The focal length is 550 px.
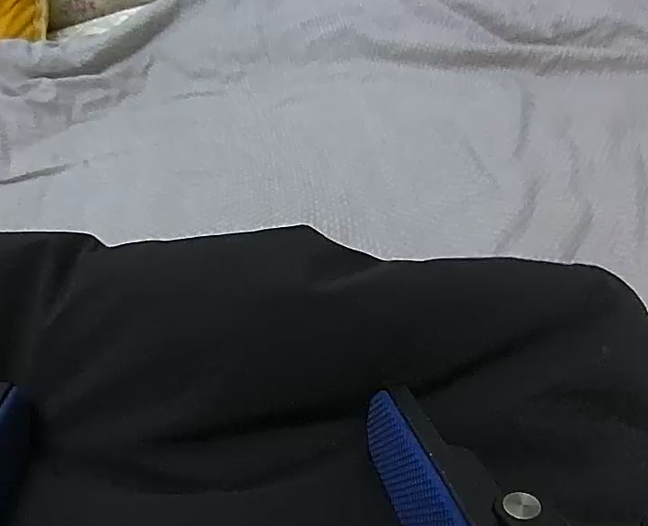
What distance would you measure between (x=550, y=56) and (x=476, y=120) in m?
0.134

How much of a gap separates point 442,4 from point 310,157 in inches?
9.94

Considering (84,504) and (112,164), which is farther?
(112,164)

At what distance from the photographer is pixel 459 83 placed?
1.556 ft

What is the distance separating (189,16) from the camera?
1.864ft

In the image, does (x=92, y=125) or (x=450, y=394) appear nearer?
(x=450, y=394)

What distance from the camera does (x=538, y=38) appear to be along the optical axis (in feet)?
1.648

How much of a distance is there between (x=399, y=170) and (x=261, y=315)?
30.4 cm

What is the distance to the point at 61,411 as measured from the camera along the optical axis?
0.111 m

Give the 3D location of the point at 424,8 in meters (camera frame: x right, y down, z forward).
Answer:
(0.116, -0.260, 0.531)

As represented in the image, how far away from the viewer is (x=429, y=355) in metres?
0.127

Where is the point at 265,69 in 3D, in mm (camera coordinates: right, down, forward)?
(-55, -197, 539)

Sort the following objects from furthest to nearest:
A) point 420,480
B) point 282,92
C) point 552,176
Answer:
point 282,92, point 552,176, point 420,480

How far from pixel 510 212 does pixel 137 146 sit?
0.332m

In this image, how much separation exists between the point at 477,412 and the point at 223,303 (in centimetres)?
6.5

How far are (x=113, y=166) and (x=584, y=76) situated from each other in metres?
0.453

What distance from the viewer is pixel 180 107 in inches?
20.57

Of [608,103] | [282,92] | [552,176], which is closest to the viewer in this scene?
[552,176]

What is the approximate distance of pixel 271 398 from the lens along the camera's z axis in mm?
119

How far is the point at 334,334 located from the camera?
125mm

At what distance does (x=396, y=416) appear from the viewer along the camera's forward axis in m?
0.106

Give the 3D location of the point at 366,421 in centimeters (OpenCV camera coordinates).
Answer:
(1.0, 3.5, 12.0)

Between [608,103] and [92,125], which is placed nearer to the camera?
[608,103]
